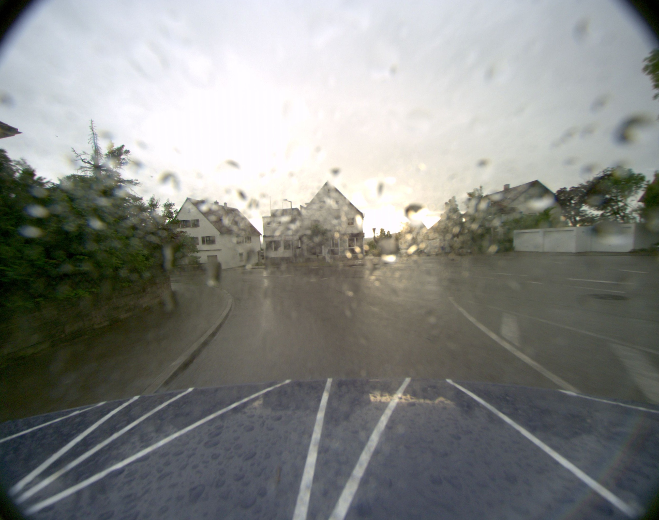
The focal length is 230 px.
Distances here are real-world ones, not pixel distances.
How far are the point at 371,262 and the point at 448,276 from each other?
455 inches

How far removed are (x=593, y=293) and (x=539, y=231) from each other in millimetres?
25461

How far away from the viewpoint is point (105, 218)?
6.84m

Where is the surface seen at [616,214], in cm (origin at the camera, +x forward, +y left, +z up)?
(3582, -4429, 745)

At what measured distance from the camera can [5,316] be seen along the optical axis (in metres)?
3.91

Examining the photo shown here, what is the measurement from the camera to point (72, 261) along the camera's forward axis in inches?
213

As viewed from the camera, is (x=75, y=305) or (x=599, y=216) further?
(x=599, y=216)

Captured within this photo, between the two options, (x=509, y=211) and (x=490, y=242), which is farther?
(x=509, y=211)

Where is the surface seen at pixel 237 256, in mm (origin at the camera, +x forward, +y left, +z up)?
(40921, 16423, 1098)

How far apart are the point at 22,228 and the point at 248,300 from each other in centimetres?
652

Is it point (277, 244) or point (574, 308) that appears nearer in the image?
point (574, 308)

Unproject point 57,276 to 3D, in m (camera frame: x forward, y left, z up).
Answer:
(5.07, 5.98, -0.31)

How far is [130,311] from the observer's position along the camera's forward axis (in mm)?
7037

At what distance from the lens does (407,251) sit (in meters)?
32.9

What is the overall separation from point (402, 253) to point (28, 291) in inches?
1298

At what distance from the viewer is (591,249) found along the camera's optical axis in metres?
23.2

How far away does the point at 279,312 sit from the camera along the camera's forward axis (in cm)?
739

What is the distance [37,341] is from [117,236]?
3.68 meters

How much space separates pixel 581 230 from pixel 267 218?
119 feet

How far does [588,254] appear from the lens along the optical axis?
2329cm

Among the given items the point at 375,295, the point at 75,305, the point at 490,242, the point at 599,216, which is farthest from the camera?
the point at 599,216

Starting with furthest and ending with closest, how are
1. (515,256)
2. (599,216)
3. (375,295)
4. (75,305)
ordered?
(599,216), (515,256), (375,295), (75,305)

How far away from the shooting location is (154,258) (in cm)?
1003
